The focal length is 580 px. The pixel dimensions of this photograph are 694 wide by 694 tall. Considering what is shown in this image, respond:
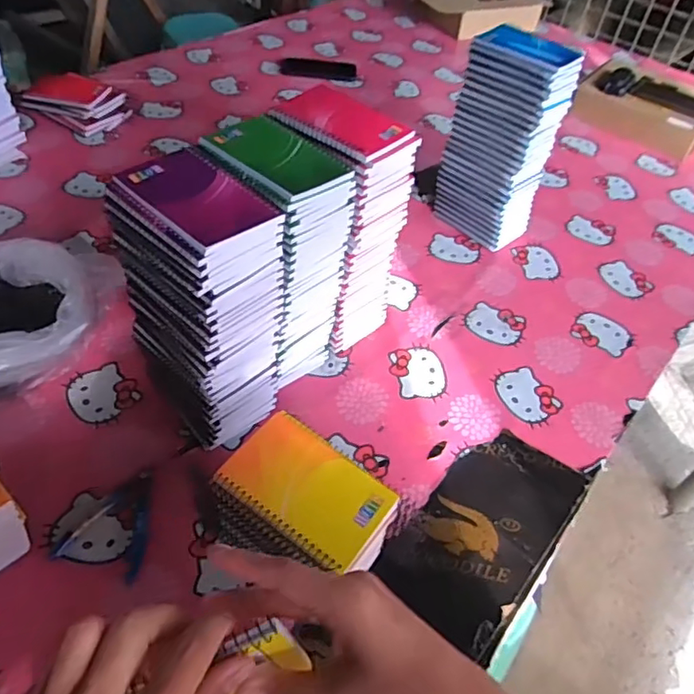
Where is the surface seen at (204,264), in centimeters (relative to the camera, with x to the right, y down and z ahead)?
(-11.0, -6.4, 45.2)

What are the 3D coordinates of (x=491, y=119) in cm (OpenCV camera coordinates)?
(21.0, -33.1, 83.7)

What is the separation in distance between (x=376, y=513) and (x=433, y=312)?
424mm

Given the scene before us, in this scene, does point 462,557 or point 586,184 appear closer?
point 462,557

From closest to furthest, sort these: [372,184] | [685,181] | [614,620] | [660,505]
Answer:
[372,184], [685,181], [614,620], [660,505]

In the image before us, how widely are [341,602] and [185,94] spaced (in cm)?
119.4

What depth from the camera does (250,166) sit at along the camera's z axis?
528 millimetres

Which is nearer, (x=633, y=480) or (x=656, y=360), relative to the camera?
(x=656, y=360)

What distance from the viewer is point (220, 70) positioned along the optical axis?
130.8cm

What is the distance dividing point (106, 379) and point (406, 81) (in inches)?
39.46

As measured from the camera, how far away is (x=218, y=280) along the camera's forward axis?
47.5 centimetres

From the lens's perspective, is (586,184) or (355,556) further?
(586,184)

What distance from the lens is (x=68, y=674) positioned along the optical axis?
10.13 inches

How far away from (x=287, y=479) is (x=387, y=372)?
305mm

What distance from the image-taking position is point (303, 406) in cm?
69.8

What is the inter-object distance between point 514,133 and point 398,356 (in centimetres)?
36.1

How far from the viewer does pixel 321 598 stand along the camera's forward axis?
1.022 feet

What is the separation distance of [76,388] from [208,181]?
335mm

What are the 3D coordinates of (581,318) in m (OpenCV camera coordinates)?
(0.346, -0.042, 0.855)

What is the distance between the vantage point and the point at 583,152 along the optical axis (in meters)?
1.211

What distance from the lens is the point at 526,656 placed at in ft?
4.346

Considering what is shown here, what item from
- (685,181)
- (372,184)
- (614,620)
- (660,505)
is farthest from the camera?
(660,505)

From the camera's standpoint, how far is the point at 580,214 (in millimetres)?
1036
